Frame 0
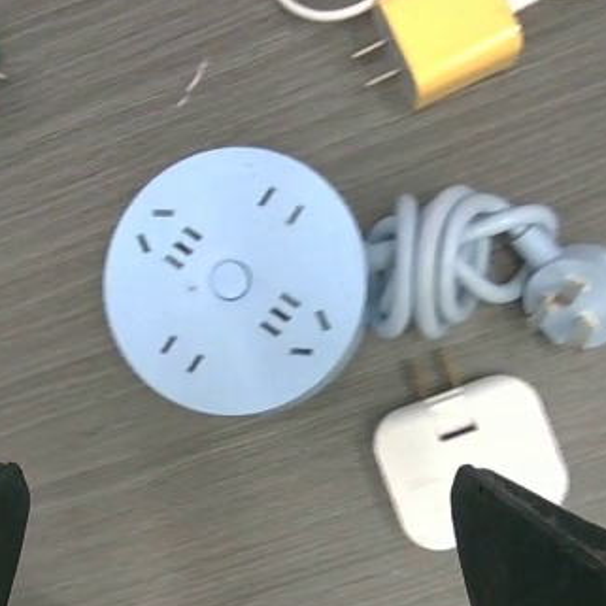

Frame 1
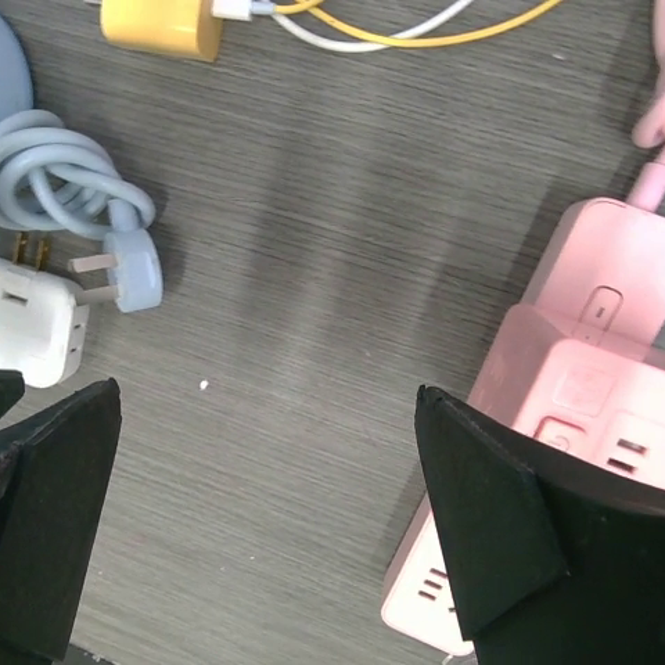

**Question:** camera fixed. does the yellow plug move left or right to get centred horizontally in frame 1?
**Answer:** Right

